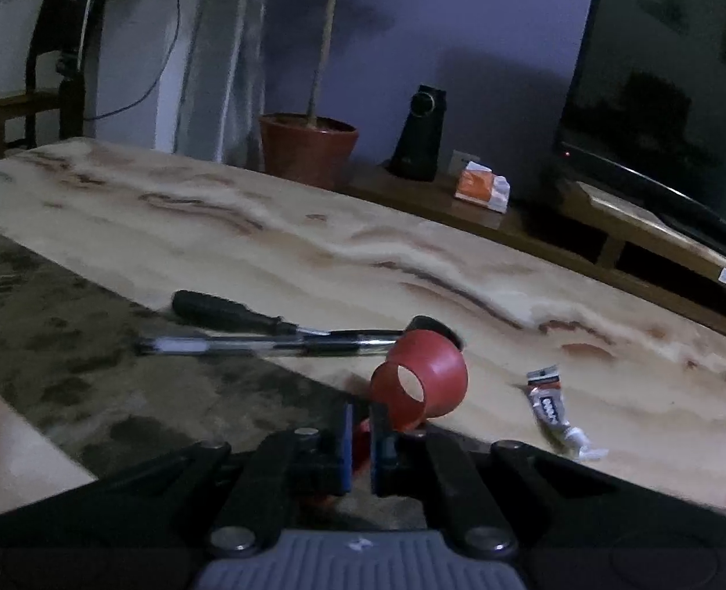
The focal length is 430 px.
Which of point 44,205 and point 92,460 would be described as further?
point 44,205

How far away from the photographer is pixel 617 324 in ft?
1.110

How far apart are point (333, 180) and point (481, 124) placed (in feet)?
1.739

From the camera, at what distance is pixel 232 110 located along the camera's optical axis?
105.8 cm

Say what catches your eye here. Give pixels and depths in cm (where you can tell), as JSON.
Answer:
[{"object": "clear-barrelled pen", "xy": [245, 346]}, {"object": "small crumpled glue tube", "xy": [553, 404], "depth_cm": 22.0}, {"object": "table", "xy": [245, 232], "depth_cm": 34.1}, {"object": "screwdriver", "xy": [233, 311], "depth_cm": 22.5}]

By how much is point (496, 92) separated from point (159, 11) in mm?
994

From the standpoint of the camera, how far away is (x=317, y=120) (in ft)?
3.649

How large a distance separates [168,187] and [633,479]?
0.459 m

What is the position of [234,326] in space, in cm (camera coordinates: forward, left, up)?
(22.5, 6.9, -1.7)

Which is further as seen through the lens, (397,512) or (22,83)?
(22,83)

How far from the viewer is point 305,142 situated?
3.076ft

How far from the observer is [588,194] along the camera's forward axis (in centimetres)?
84.9

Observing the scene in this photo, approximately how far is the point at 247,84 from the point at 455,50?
62.6 cm

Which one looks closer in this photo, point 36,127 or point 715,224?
point 715,224

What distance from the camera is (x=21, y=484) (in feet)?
0.381

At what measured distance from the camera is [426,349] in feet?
0.506

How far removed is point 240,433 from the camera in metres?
0.171

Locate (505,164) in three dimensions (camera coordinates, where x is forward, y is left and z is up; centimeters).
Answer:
(123.9, -43.3, 40.0)
